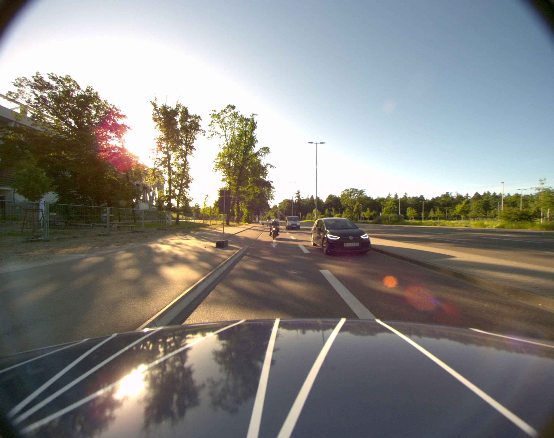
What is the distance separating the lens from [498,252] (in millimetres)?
8527

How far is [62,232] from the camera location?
625 inches

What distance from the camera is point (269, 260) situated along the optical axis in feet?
26.2

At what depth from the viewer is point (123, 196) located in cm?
2434

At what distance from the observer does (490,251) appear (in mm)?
8701

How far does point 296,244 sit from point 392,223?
120 ft

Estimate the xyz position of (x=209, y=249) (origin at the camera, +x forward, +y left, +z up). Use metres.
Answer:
(10.06, 3.52, -1.44)

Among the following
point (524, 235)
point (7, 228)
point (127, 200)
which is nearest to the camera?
point (524, 235)

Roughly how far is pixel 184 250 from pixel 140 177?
24.1 m

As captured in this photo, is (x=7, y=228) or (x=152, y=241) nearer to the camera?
(x=152, y=241)

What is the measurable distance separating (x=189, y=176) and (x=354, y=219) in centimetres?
4853

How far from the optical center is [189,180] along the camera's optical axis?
2909 cm

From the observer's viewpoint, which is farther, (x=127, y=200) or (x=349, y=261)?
(x=127, y=200)

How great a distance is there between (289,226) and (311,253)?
1939cm

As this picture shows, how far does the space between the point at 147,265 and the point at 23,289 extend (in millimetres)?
2551

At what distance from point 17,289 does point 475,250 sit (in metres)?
15.3

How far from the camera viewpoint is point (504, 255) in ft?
25.5

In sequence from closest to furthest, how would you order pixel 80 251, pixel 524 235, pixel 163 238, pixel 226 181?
pixel 80 251 → pixel 163 238 → pixel 524 235 → pixel 226 181

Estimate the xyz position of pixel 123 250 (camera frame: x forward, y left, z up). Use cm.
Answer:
(915, 730, -138)

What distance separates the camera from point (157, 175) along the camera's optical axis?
2787 cm

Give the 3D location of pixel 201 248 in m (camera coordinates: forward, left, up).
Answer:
(10.24, 4.05, -1.43)

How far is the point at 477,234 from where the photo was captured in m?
16.9

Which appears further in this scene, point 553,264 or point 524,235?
point 524,235
